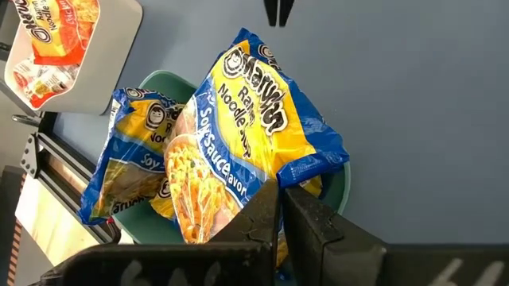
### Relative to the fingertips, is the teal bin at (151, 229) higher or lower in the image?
Lower

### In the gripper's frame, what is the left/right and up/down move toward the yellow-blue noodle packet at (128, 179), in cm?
Left: 11.0 cm; down: 3.7 cm

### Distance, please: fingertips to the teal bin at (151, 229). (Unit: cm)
17.5 cm

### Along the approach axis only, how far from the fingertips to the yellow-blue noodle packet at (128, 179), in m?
0.081 m

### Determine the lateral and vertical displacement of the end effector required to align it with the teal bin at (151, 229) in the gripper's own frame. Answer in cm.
Left: 10.7 cm; down: 9.8 cm

